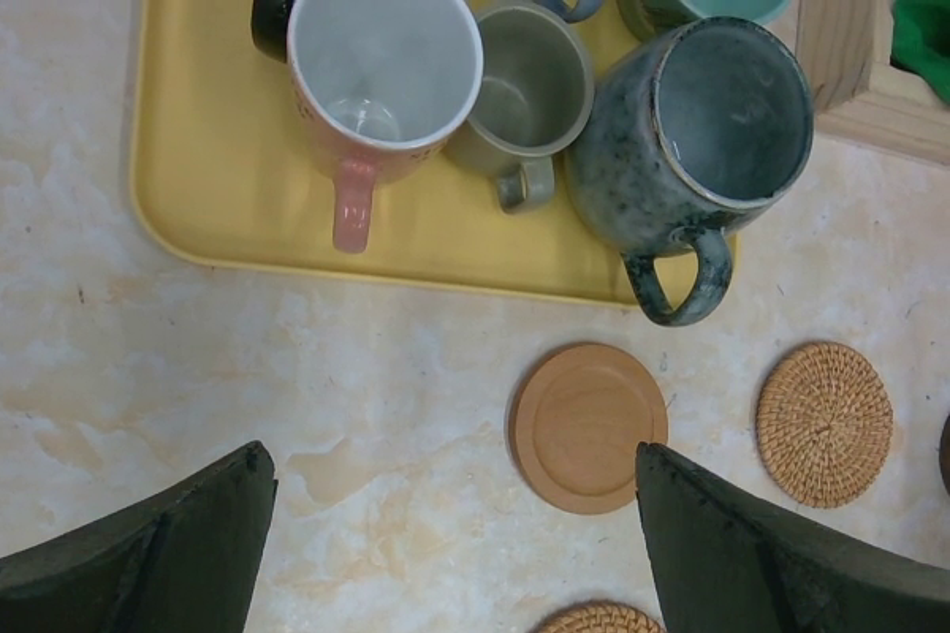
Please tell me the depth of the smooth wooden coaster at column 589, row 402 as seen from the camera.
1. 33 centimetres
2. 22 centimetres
1
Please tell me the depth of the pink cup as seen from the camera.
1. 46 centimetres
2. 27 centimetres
2
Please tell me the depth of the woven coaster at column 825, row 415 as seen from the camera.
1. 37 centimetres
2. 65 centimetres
1
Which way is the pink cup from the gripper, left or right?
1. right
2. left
2
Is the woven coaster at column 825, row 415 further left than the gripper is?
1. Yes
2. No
2
